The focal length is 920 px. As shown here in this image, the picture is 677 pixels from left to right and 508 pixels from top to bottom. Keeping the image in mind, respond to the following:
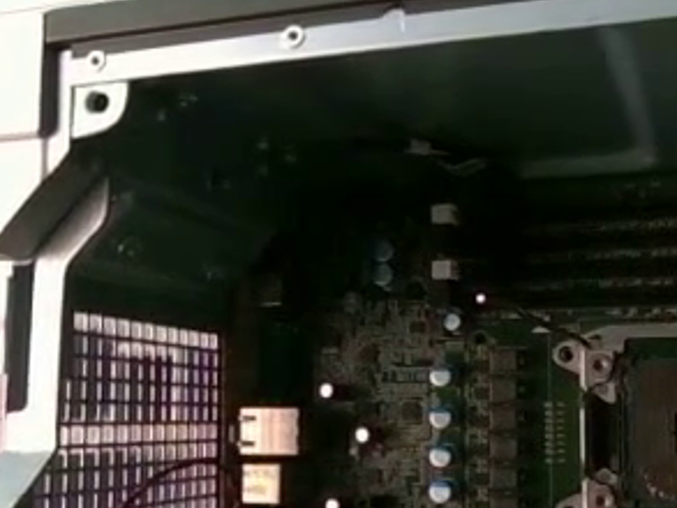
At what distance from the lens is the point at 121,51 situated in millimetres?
219

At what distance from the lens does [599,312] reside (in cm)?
30.1

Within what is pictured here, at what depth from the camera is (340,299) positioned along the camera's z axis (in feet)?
1.067

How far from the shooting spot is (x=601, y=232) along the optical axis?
1.000 ft

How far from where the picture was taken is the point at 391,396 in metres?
0.317
